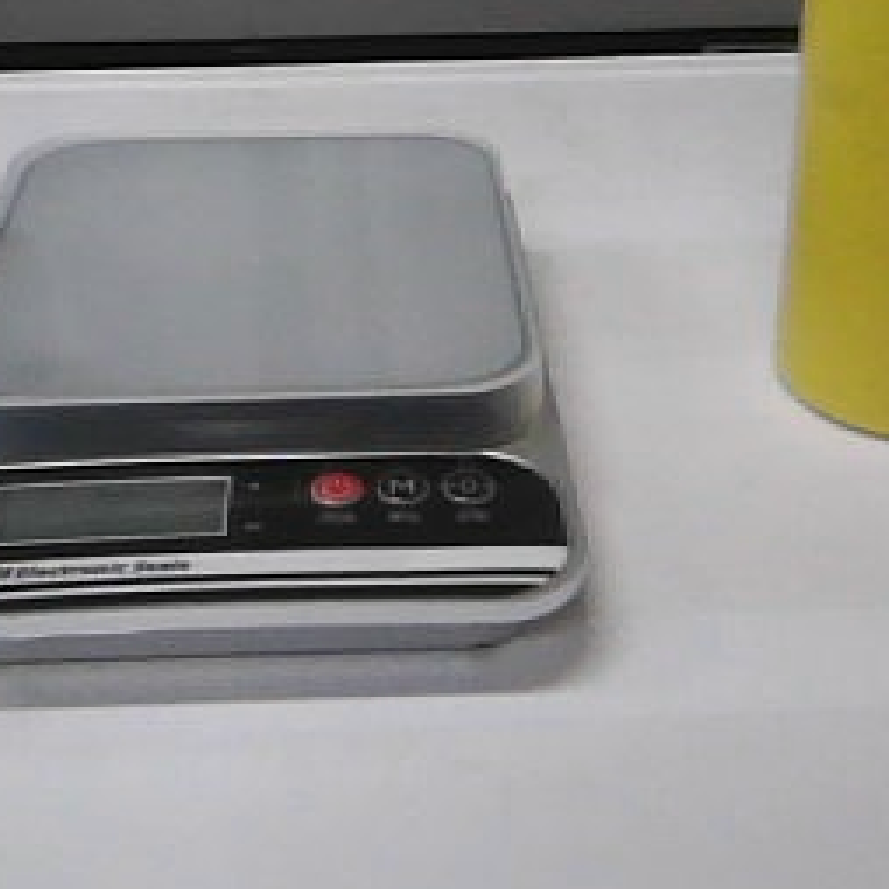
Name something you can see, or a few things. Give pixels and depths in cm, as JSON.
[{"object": "silver electronic kitchen scale", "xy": [190, 379], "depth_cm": 39.3}]
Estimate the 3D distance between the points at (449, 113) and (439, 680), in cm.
30.9
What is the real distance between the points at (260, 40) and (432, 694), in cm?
37.5
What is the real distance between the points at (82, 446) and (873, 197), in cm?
19.1
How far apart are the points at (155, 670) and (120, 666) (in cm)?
0.7
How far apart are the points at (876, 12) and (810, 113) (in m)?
0.03
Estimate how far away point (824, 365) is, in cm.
42.7
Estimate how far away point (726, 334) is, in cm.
47.7
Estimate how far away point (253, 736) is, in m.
0.34
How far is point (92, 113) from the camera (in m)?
0.63
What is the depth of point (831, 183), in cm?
41.0
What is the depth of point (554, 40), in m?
0.68
